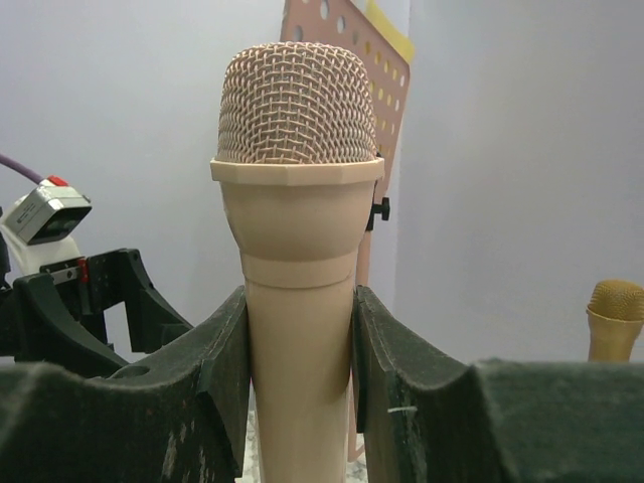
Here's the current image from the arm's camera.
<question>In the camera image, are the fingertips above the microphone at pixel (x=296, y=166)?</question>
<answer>No.</answer>
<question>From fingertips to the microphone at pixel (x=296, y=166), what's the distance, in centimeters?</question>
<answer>6.5cm.</answer>
